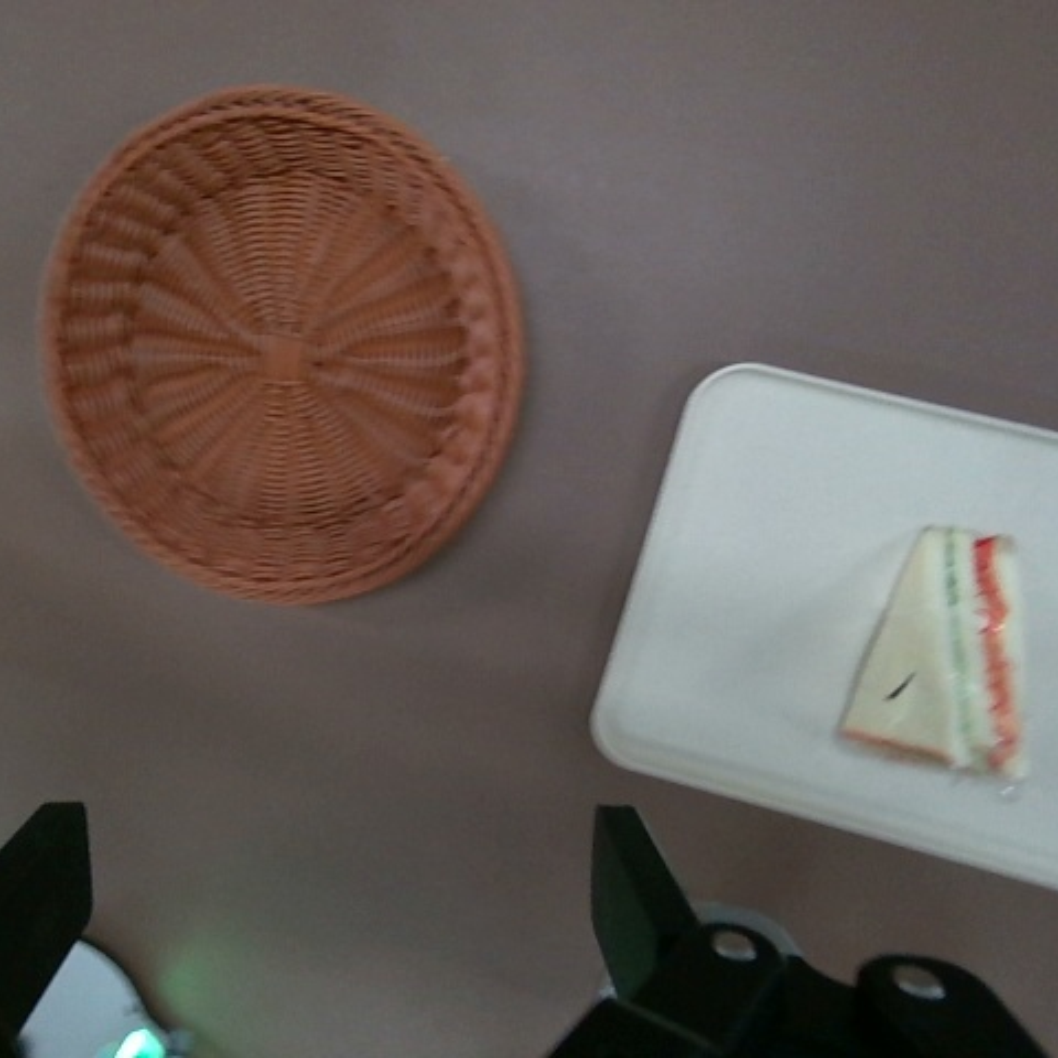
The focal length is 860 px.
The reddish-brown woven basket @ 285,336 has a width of 28.7 centimeters.
